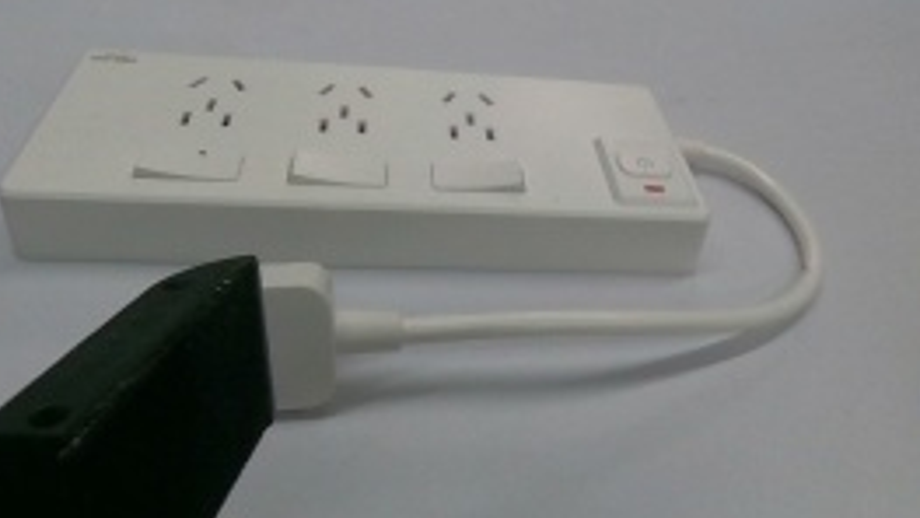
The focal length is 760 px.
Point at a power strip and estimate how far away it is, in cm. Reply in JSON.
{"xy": [201, 159], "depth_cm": 23.0}
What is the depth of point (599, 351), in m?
0.229
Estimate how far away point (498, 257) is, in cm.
24.6
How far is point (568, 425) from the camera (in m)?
0.208
